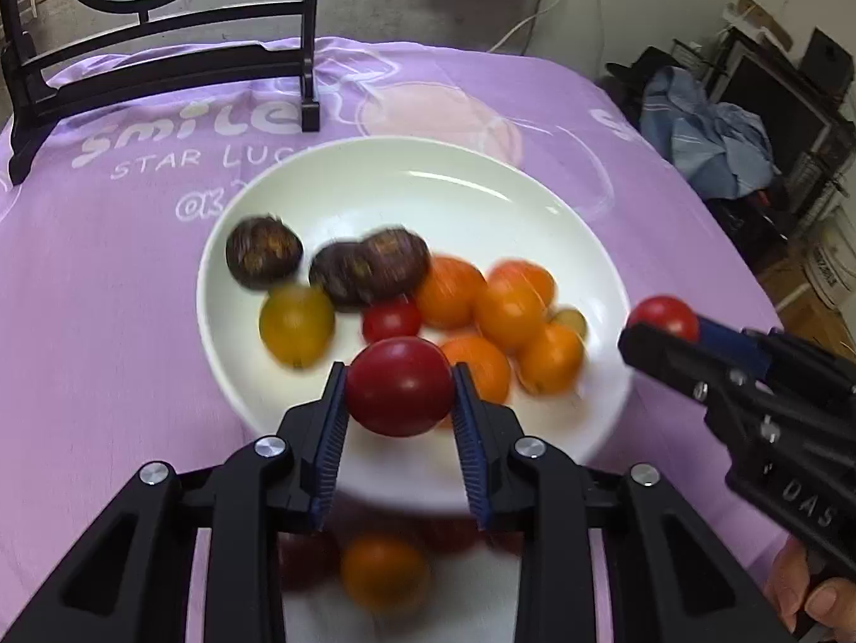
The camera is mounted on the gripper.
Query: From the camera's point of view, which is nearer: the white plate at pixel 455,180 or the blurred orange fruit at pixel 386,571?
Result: The blurred orange fruit, it seems.
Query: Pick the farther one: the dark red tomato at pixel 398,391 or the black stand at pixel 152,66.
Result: the black stand
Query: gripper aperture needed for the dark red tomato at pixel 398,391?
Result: Around 3.0 cm, I'd say.
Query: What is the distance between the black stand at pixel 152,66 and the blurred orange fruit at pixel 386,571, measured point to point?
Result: Just about 45.5 cm.
